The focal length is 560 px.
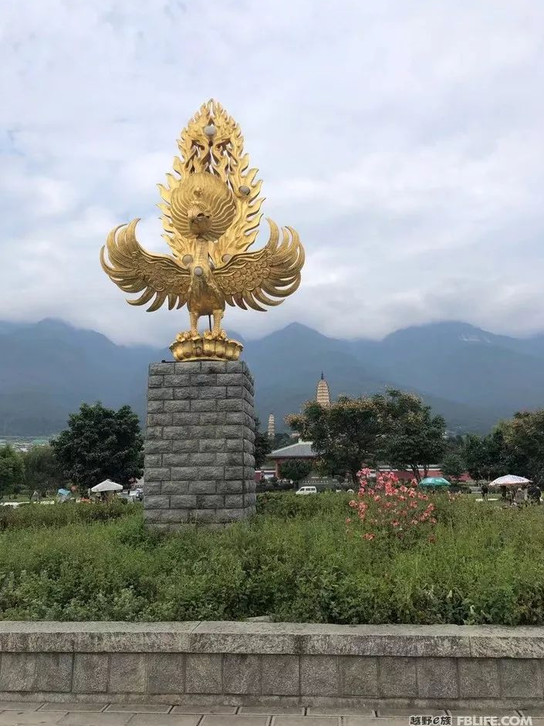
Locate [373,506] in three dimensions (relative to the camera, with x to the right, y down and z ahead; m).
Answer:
(1.31, 1.86, 7.28)

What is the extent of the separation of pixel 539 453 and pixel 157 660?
29.8 m

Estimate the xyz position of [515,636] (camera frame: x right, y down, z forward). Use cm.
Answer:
(160, 180, 370)

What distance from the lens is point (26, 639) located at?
13.0 feet

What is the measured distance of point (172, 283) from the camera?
30.9ft

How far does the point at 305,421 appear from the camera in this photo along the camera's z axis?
31635 millimetres

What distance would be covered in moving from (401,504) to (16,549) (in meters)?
4.59

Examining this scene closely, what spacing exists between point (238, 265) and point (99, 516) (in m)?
4.97

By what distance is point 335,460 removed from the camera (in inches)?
1190

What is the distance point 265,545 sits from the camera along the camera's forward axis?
582cm

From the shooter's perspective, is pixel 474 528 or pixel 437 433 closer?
pixel 474 528

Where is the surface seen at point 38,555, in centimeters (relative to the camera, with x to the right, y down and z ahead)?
(-239, 197, 572)

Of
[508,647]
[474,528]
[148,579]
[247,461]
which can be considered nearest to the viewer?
[508,647]

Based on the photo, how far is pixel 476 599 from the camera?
4.16 metres

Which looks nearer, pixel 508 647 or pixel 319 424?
pixel 508 647

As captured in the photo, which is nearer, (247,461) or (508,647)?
(508,647)

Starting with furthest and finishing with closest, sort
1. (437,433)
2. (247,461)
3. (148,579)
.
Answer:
(437,433) > (247,461) > (148,579)

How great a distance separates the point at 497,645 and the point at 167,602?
2400mm

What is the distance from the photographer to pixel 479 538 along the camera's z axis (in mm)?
5789

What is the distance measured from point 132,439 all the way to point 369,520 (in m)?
23.4

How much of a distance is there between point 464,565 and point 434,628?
0.96 metres

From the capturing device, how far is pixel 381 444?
3072 cm

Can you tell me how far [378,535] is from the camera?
20.1ft
